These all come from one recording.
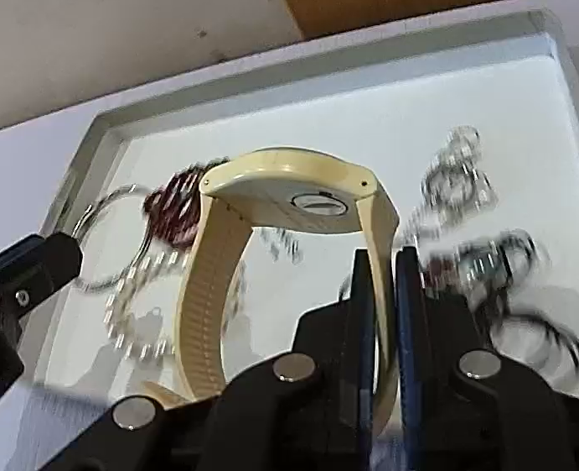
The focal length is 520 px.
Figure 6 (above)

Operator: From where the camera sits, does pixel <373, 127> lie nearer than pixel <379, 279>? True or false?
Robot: false
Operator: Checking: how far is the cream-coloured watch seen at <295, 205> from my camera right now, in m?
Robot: 0.13 m
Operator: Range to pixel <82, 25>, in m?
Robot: 0.40 m
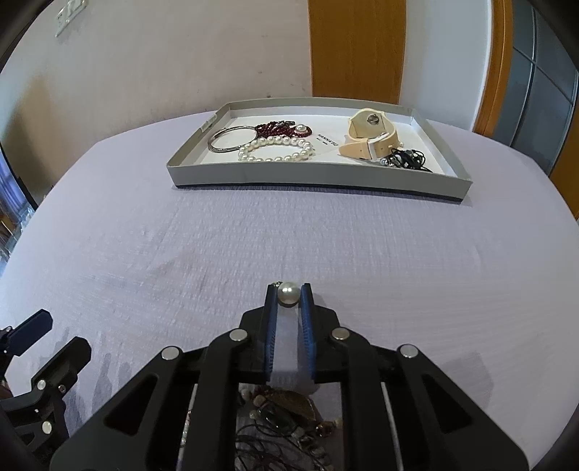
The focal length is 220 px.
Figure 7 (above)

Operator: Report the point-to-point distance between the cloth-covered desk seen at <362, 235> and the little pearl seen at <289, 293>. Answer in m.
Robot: 0.07 m
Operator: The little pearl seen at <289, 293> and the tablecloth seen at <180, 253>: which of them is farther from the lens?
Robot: the tablecloth
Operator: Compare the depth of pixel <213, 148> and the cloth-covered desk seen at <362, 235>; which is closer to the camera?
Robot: the cloth-covered desk seen at <362, 235>
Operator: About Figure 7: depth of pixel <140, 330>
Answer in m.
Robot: 0.12 m
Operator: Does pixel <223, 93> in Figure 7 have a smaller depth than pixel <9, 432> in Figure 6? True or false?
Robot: false
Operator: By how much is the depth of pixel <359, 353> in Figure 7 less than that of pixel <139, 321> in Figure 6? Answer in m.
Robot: 0.19 m
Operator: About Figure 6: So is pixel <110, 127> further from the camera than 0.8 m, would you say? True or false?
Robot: false
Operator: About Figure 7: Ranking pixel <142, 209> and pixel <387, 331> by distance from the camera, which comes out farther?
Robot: pixel <142, 209>
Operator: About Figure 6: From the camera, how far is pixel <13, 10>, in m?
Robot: 0.39 m
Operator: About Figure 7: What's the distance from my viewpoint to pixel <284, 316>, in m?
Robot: 0.12 m
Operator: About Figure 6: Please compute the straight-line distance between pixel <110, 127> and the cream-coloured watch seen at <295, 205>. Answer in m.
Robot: 0.27 m
